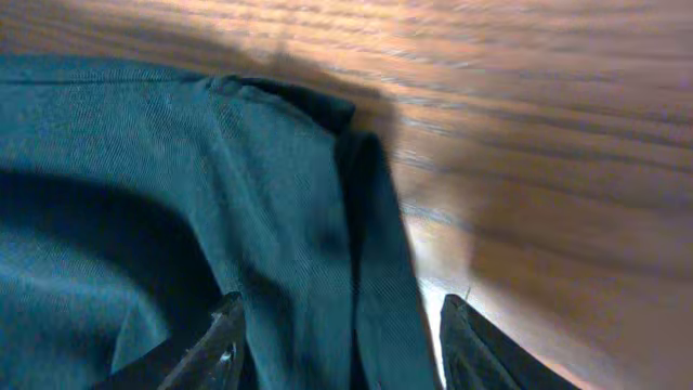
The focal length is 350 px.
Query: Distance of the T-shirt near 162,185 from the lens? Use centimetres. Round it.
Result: about 16 cm
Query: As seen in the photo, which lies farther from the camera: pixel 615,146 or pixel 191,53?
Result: pixel 191,53
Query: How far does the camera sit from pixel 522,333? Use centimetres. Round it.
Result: about 11 cm
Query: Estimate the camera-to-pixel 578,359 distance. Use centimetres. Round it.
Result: about 10 cm
